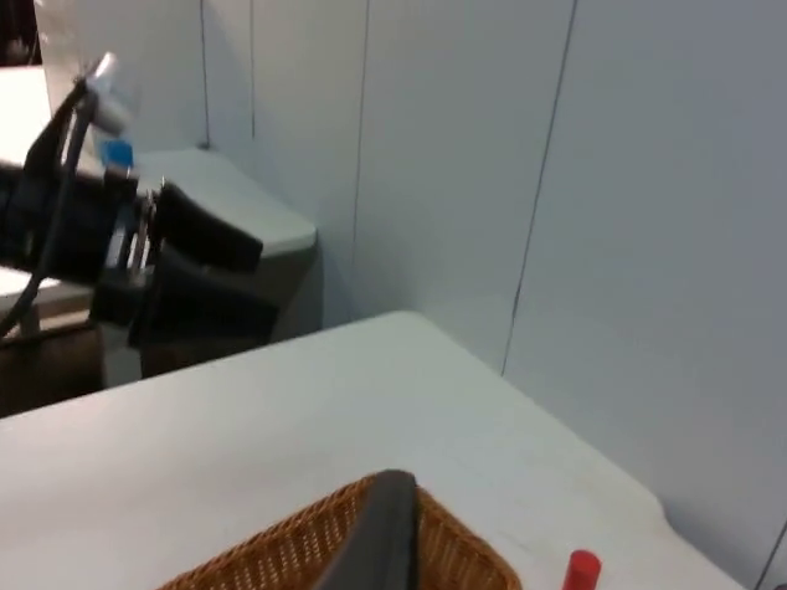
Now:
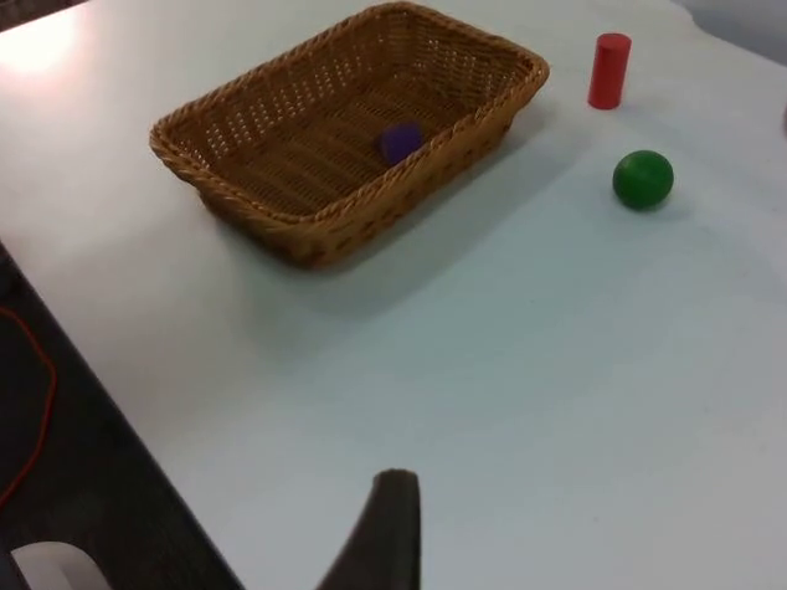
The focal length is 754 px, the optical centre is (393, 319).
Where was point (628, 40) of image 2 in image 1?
[598, 562]
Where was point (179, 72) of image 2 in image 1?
[180, 495]
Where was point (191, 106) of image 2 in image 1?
[181, 580]
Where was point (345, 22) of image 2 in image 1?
[342, 492]
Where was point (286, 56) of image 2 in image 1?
[280, 527]
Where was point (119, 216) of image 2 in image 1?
out of view
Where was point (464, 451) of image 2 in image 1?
out of view
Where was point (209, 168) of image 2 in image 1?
out of view
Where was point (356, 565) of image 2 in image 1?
on the gripper
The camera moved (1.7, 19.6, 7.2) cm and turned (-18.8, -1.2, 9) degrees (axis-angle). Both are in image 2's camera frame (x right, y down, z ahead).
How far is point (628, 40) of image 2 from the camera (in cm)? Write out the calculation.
In image 1: (598, 562)
Lens distortion: small
With the camera's turn undone = (598, 562) rotated by (18.8, 1.2, -9) degrees = (621, 274)
Parallax in y = 274 − 40 = 234 px
Pixels from centre = 274 − 319 = -45 px
Depth = (focal length × move down − pixels from centre × move ahead) ÷ parallax = (754 × 19.6 − (-45) × 7.2) ÷ 234 = (14778.4 − (-324)) ÷ 234 = 15102.4 ÷ 234 = 64.5 cm
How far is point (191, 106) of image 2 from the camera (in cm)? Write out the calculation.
In image 1: (181, 580)
Lens distortion: small
With the camera's turn undone = (181, 580) rotated by (18.8, 1.2, -9) degrees = (232, 349)
Parallax in y = 349 − 106 = 243 px
Pixels from centre = 349 − 319 = 30 px
Depth = (focal length × move down − pixels from centre × move ahead) ÷ parallax = (754 × 19.6 − 30 × 7.2) ÷ 243 = (14778.4 − 216) ÷ 243 = 14562.4 ÷ 243 = 59.9 cm
